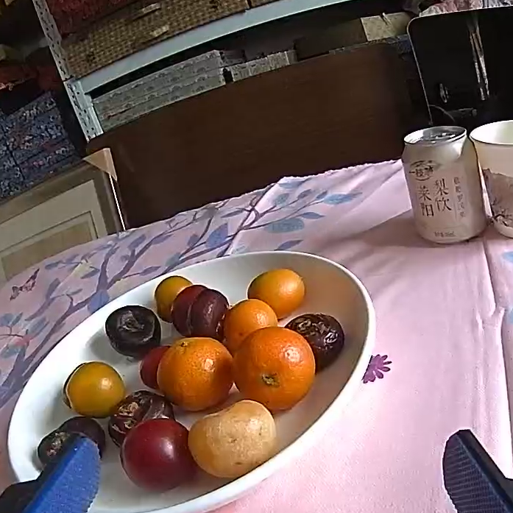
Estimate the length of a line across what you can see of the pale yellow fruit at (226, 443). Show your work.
Actual size ≈ 4.1 cm
Edge pixels: (195, 459), (273, 420)
Apparent size = √((273 - 195)² + (459 - 420)²) = 87 px
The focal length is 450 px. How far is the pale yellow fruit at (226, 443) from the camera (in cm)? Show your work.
Depth = focal length · actual size / apparent size = 450 · 4.1 / 87 = 21.2 cm
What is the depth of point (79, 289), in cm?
52.9
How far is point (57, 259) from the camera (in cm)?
66.2
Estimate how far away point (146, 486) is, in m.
0.210
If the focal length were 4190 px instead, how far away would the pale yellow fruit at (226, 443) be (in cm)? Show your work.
Depth = focal length · actual size / apparent size = 4190 · 4.1 / 87 = 197.5 cm
